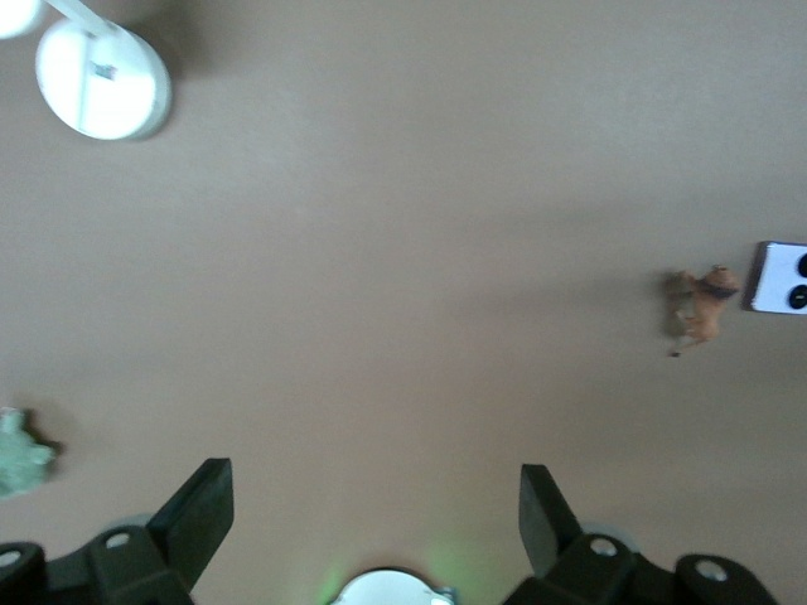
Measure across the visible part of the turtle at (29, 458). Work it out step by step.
Actual span ≈ 10.1 cm
Endpoints: (29, 411), (29, 490)
Apparent span = 490 - 411 = 79 px
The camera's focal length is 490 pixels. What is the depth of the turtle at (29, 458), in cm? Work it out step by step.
Distance = focal length × actual span / apparent span = 490 × 10.1 / 79 = 62.6 cm
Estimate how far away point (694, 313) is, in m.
0.610
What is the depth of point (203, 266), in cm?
58.9
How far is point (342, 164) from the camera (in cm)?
56.0
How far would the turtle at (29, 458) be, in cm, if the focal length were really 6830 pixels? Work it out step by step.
Distance = focal length × actual span / apparent span = 6830 × 10.1 / 79 = 873.2 cm
